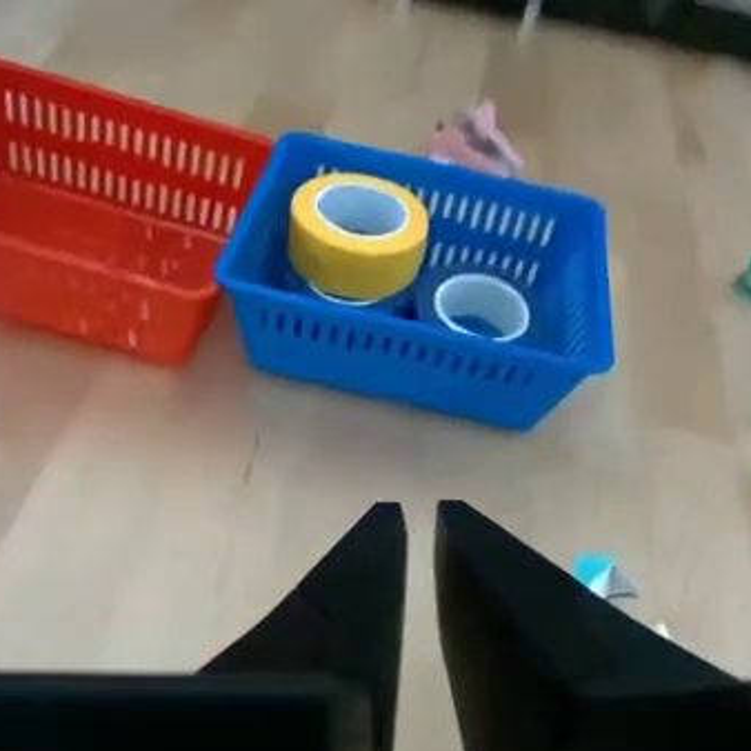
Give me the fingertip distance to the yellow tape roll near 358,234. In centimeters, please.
24.4 centimetres.

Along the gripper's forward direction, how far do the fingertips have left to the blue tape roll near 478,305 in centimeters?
23.7 centimetres.

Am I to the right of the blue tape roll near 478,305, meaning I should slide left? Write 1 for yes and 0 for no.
0

